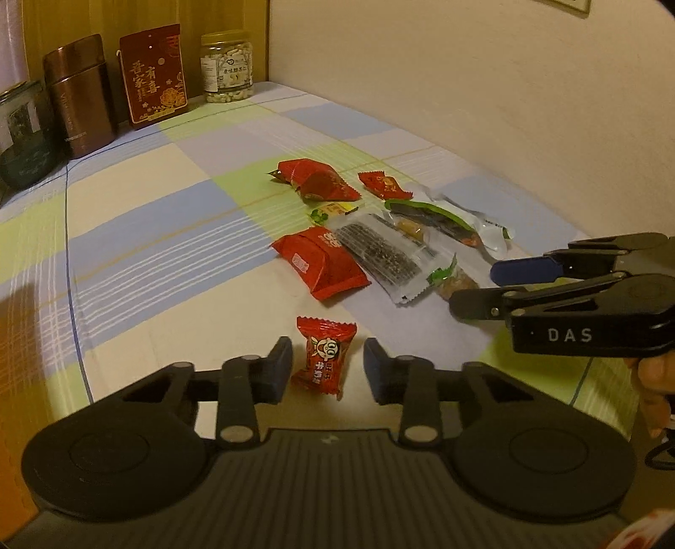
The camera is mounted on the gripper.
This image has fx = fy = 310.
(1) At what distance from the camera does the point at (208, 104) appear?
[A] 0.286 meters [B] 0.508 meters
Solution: B
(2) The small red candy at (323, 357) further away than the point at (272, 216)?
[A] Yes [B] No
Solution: B
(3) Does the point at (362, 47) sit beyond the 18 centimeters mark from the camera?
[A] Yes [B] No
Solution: A
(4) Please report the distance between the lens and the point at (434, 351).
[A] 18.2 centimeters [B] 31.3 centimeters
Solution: A
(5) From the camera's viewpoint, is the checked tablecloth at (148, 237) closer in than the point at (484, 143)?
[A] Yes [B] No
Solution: A
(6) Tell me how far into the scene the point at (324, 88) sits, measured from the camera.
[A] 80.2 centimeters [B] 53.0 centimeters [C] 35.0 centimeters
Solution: B
